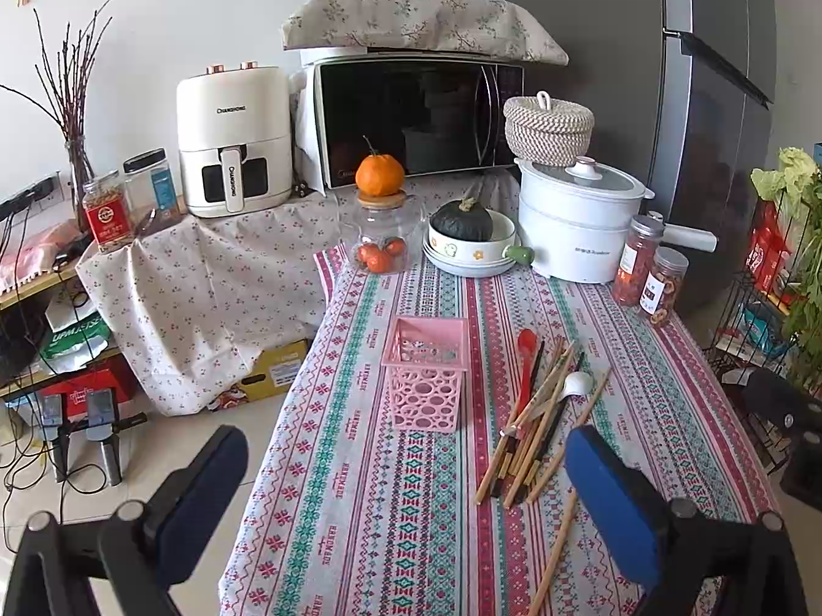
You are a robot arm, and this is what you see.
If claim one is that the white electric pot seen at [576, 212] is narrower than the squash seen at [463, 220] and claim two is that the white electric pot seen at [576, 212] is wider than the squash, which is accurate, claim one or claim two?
claim two
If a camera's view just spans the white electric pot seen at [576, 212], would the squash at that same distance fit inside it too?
yes
